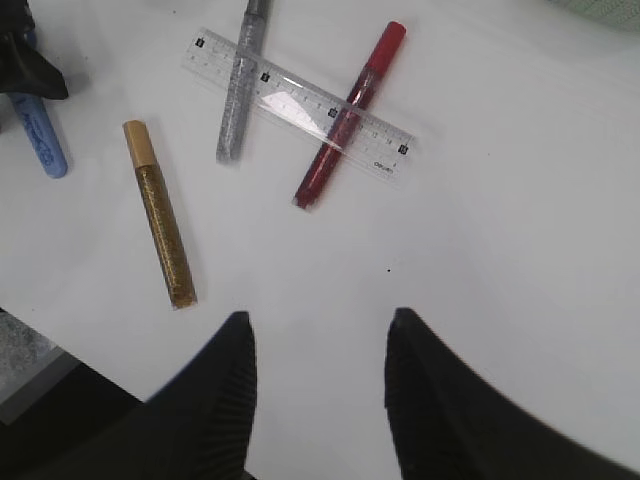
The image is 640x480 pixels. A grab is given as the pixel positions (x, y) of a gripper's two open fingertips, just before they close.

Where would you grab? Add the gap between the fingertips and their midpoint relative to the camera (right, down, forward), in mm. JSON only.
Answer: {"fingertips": [[139, 221], [187, 205]], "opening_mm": 37, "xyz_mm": [-108, -5, 336]}

